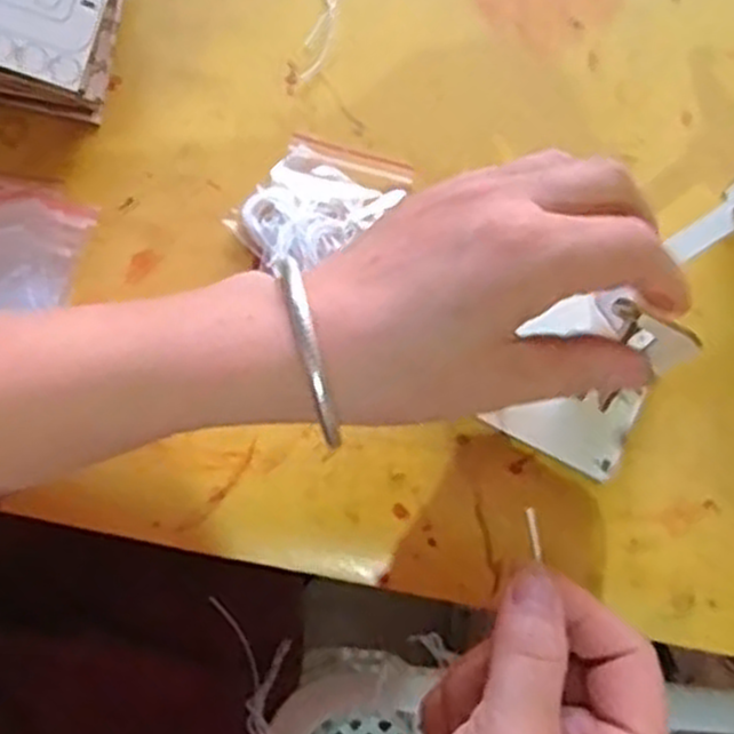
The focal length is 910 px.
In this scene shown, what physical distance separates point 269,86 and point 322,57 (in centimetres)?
3.0

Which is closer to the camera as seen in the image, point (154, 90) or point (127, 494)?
point (127, 494)

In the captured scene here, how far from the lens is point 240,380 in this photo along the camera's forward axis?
29.5cm

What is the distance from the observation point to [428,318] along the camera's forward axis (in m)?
0.293

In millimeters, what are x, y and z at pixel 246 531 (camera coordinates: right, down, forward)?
(-52, 69, 389)

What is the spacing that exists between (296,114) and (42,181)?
0.125 metres

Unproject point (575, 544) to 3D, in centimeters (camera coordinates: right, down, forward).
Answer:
(8.5, 7.2, 39.1)

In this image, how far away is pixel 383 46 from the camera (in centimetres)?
44.4

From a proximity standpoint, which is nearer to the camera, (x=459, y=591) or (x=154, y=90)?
(x=459, y=591)

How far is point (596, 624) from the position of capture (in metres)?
0.334

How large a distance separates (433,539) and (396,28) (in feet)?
0.810

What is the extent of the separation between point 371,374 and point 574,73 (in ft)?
0.756

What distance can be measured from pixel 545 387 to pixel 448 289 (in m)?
0.059

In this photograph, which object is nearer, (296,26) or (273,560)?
(273,560)

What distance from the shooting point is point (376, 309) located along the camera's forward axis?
0.971 feet

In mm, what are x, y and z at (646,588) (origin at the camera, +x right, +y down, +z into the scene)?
(113, 90, 392)

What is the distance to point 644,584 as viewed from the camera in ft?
1.284

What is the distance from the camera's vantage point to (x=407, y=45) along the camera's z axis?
0.445 metres

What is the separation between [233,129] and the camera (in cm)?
42.8

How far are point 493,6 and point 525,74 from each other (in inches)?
1.70

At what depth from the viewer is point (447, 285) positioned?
0.292 meters
